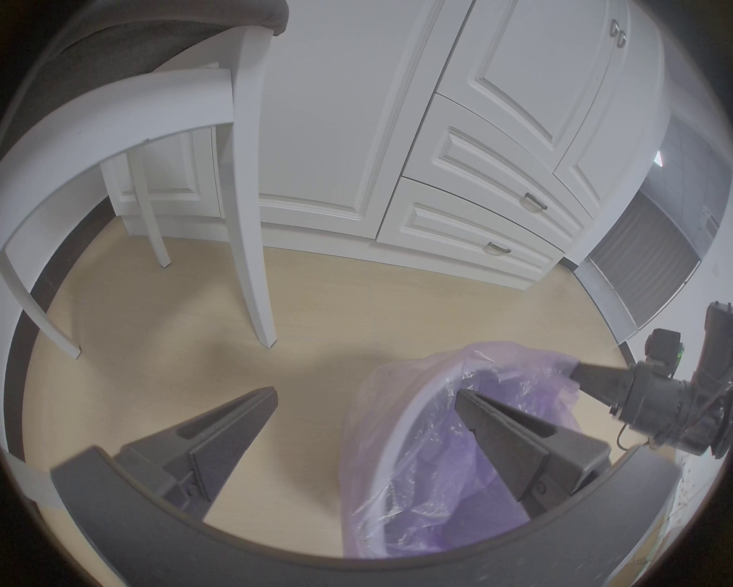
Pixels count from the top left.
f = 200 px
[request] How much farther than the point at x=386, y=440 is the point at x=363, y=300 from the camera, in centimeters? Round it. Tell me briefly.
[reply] Close to 38 centimetres.
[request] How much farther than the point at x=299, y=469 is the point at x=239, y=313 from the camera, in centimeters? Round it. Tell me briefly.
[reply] Close to 14 centimetres.
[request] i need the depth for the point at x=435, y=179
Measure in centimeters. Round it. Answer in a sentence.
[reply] It's about 39 centimetres away.
